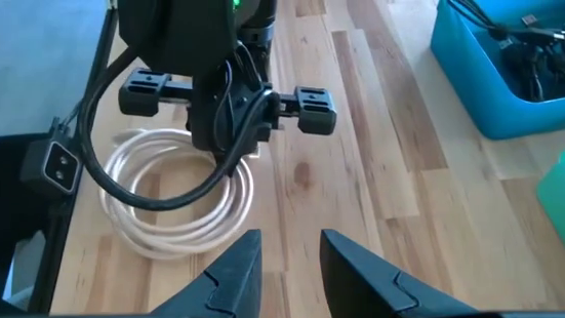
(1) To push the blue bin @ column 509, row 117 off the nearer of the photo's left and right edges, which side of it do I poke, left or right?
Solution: Left.
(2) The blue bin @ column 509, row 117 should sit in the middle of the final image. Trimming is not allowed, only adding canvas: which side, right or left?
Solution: Right.
